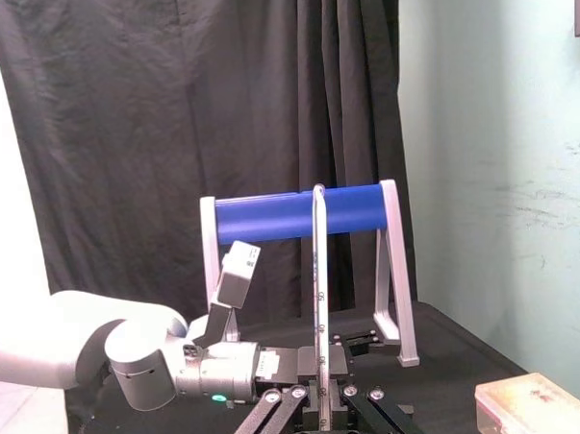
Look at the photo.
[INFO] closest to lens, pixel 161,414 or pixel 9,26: Pixel 161,414
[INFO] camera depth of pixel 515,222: 87.7 centimetres
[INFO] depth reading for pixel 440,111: 111.9 centimetres
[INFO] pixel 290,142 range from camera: 116.8 centimetres
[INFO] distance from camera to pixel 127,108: 126.9 centimetres
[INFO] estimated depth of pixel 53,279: 127.3 centimetres
